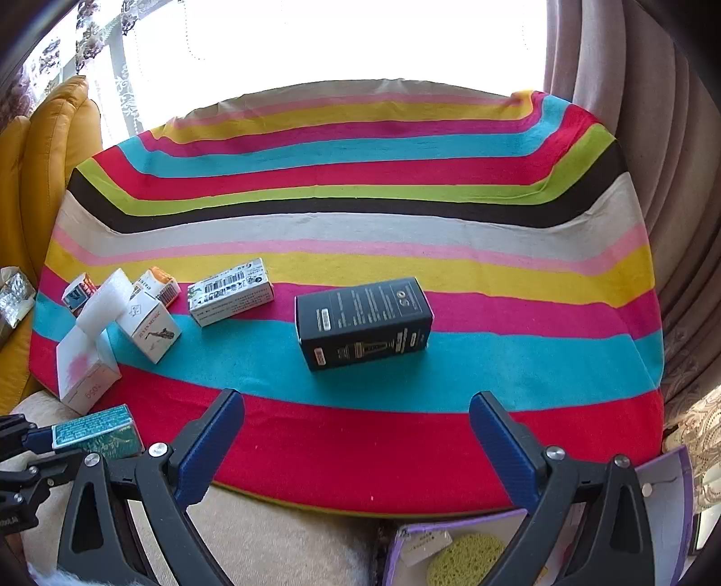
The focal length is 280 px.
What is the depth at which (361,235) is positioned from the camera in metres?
0.28

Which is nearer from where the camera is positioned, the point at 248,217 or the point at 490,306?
the point at 490,306

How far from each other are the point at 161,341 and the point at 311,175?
329 mm

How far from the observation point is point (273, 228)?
1.000ft

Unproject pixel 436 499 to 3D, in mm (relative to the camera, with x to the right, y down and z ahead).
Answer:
(46, 105, 126)

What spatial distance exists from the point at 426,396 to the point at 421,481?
56mm

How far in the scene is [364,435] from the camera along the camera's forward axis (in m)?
0.15

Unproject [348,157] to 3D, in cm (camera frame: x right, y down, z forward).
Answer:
(-1.1, -25.4, 40.6)

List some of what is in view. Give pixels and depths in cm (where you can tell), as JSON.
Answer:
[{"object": "green sponge", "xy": [464, 561]}, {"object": "yellow sofa", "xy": [41, 158]}, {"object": "purple-rimmed box", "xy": [667, 478]}, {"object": "black box", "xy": [364, 322], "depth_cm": 16.2}]

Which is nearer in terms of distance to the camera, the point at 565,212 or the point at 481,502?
the point at 481,502

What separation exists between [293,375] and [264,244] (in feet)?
0.54

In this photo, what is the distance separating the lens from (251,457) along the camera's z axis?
146mm

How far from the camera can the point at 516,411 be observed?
155 mm

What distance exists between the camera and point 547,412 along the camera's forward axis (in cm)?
15.0

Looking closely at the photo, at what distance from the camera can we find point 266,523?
0.380 ft

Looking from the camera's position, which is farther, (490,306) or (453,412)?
(490,306)

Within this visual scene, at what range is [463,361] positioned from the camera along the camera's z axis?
183mm

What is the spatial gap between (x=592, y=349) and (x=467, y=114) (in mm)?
441
